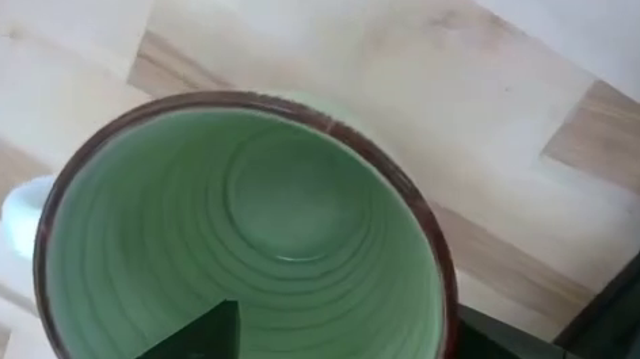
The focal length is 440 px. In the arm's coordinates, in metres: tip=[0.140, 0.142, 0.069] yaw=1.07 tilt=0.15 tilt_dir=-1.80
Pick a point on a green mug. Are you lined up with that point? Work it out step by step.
Green mug: pixel (227, 198)
Spot straight below the gripper: (345, 225)
Gap right in the image: about -0.042 m
Gap up in the image: about 0.011 m
Image right, in the arm's axes = (cos(yaw), sin(yaw)) = (cos(1.07), sin(1.07)) = (0.480, 0.877)
Image up, in the arm's axes = (-sin(yaw), cos(yaw)) = (-0.877, 0.480)
Move = gap right * image right + gap up * image up = -0.042 * (0.480, 0.877) + 0.011 * (-0.877, 0.480) = (-0.030, -0.032) m
New position = tip + move = (0.140, 0.142) + (-0.030, -0.032) = (0.110, 0.110) m
Distance to move = sqrt((-0.030)^2 + (-0.032)^2) = 0.044 m
Lined up (within 0.02 m)? 0.044 >= 0.02, so no
